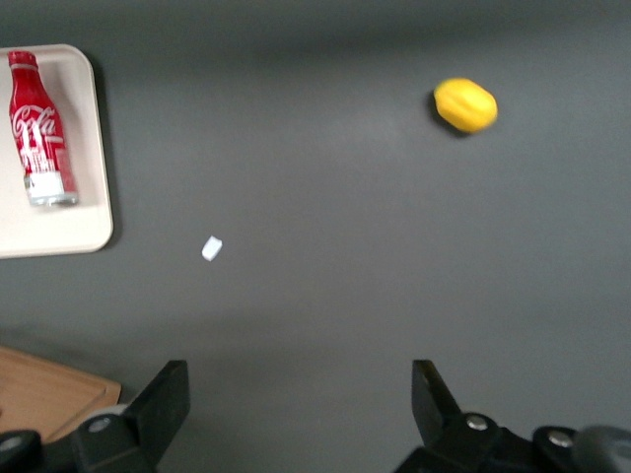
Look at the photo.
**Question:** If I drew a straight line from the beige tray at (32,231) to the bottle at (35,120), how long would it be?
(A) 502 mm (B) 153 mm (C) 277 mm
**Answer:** (B) 153 mm

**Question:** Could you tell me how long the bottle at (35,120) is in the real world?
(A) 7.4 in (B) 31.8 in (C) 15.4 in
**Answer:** (A) 7.4 in

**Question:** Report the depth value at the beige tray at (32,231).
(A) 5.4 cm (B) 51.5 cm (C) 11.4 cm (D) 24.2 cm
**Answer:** (B) 51.5 cm

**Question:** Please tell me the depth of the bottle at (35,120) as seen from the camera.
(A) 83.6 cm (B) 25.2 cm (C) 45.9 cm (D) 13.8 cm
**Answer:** (C) 45.9 cm

